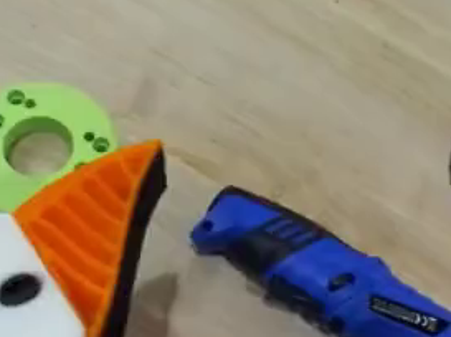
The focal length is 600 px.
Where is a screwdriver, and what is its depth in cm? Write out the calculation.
Location: (339, 294)
Endpoints: (332, 335), (376, 257)
Apparent size = sqrt((376 - 332)^2 + (335 - 257)^2) = 90 px
Real size: about 5.3 cm
Distance from the camera = focal length * real size / apparent size = 600 * 5.3 / 90 = 35.3 cm
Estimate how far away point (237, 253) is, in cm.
35.9
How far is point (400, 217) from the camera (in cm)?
42.8
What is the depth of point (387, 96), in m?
0.473
